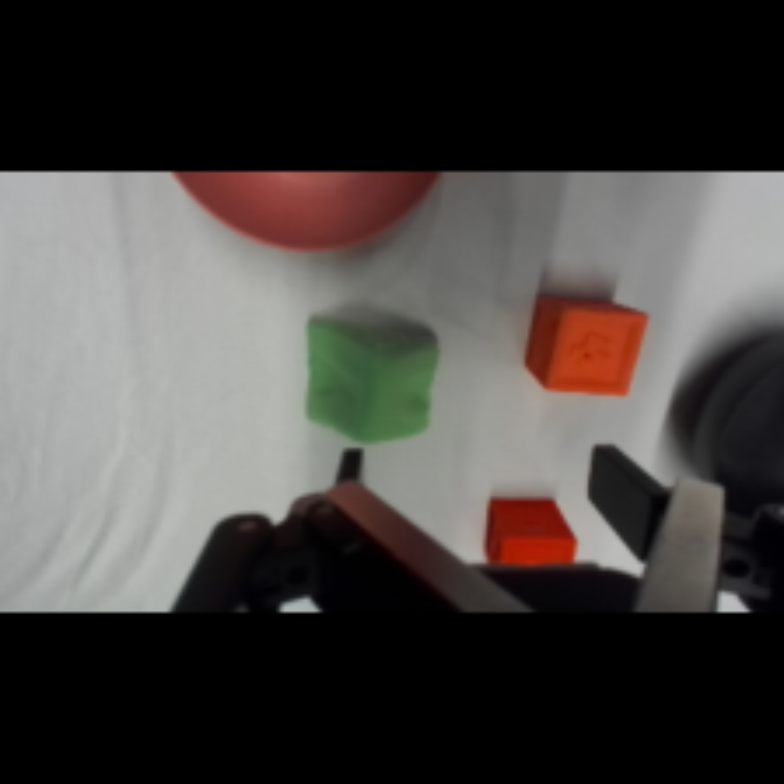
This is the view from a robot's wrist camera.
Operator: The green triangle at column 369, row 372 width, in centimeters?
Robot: It's about 9.1 centimeters across.
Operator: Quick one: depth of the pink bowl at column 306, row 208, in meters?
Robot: About 0.276 meters.
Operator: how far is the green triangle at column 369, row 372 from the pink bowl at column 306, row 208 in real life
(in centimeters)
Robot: The distance is about 11.5 centimeters.
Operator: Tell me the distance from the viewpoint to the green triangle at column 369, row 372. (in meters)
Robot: I'd say 0.279 meters.
